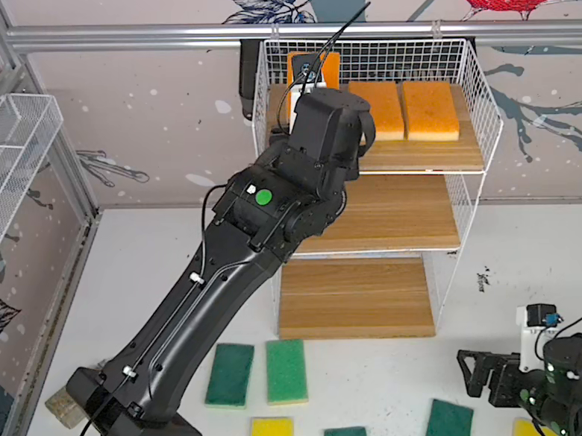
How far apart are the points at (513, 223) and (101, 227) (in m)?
0.917
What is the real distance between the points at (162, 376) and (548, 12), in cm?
89.6
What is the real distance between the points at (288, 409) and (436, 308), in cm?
33.6
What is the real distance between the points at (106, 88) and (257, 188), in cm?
71.1
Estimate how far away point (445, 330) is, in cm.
101.7
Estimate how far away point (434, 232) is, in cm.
84.5
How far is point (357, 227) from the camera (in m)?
0.847
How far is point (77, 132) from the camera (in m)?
1.116
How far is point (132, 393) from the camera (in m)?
0.460
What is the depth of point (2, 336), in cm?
96.1
